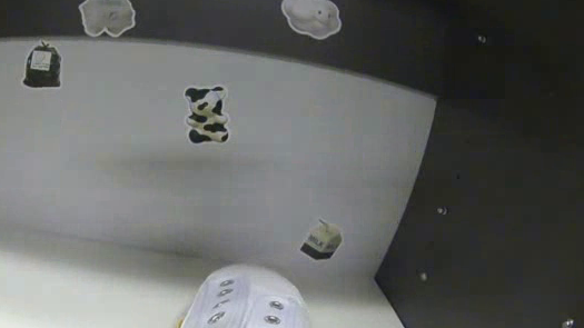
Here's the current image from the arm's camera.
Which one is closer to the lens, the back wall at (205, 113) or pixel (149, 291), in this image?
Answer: pixel (149, 291)
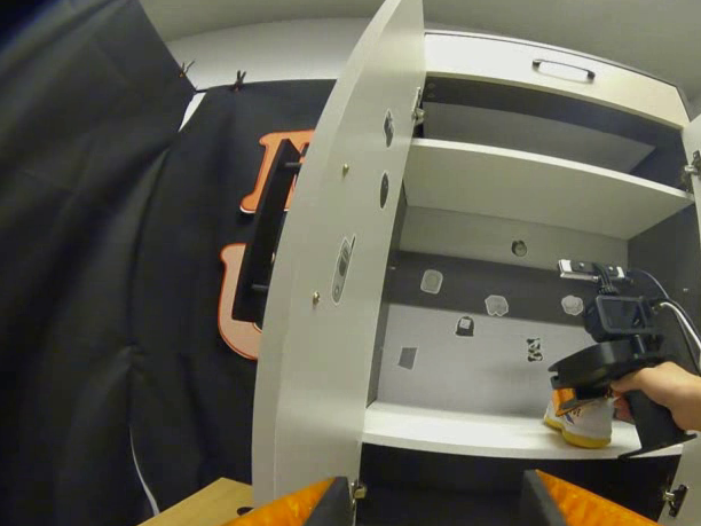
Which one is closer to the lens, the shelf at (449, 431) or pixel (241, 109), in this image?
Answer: shelf at (449, 431)
